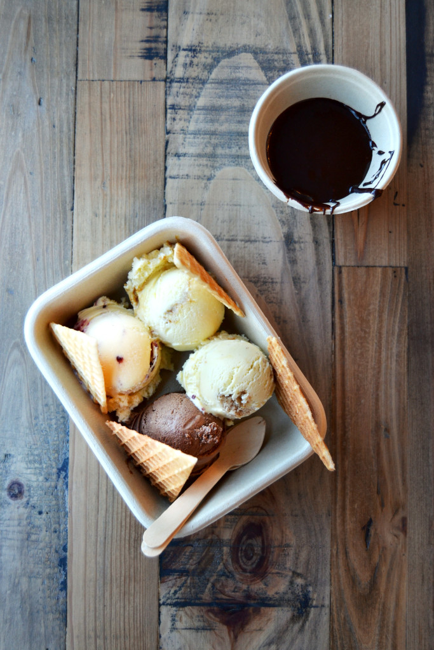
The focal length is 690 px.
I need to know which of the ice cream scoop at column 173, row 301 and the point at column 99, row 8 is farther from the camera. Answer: The farther one is the point at column 99, row 8.
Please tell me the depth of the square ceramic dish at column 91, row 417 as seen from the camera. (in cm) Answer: Its depth is about 42.2 cm.
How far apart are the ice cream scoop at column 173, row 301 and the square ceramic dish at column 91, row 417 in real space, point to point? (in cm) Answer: The distance is about 8.6 cm.
